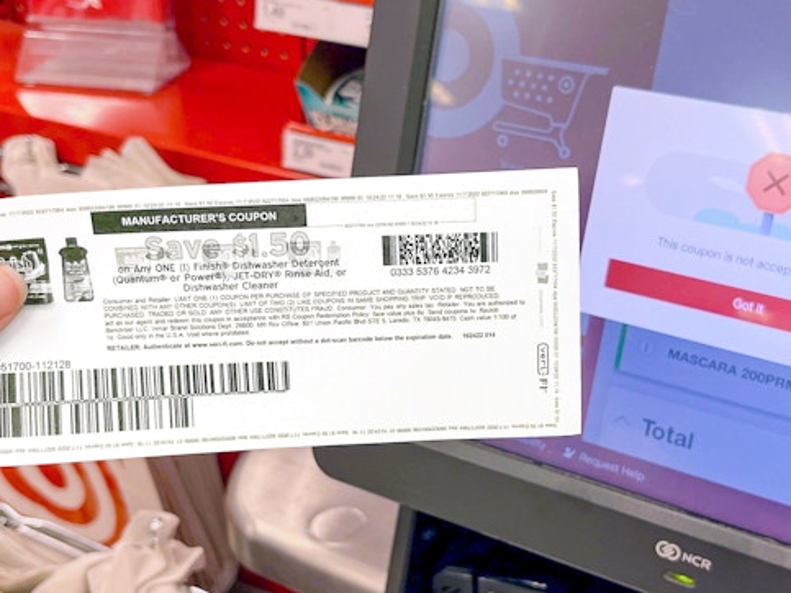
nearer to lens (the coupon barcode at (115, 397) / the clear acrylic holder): The coupon barcode
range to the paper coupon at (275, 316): 39.7 cm
